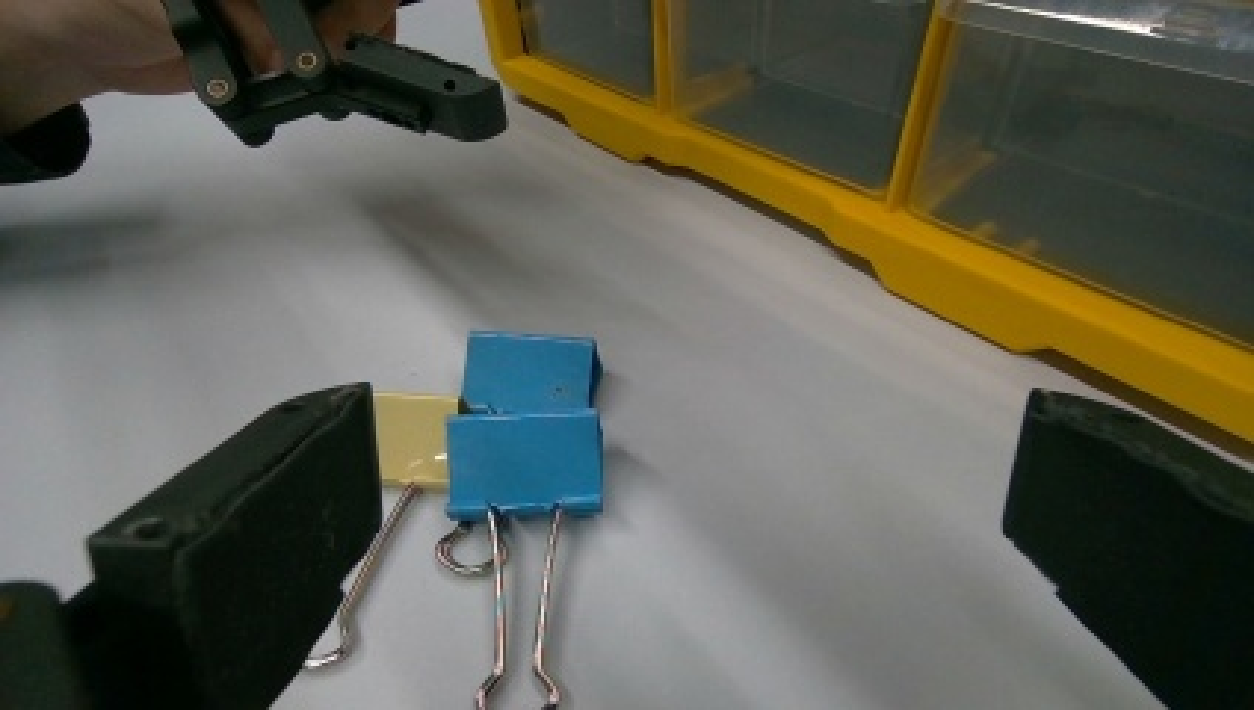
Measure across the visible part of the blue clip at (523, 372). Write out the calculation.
Physical size ≈ 4.2 cm
Opposite edges: (465, 372), (598, 372)
Size in the image = 598 - 465 = 133 px
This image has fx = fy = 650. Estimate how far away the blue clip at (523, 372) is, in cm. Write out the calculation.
Depth = focal length * physical size / size in the image = 650 * 4.2 / 133 = 20.5 cm
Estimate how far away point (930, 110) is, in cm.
20.1
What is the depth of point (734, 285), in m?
0.24
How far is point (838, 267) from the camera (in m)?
0.25
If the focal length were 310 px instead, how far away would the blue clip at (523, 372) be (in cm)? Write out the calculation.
Depth = focal length * physical size / size in the image = 310 * 4.2 / 133 = 9.8 cm
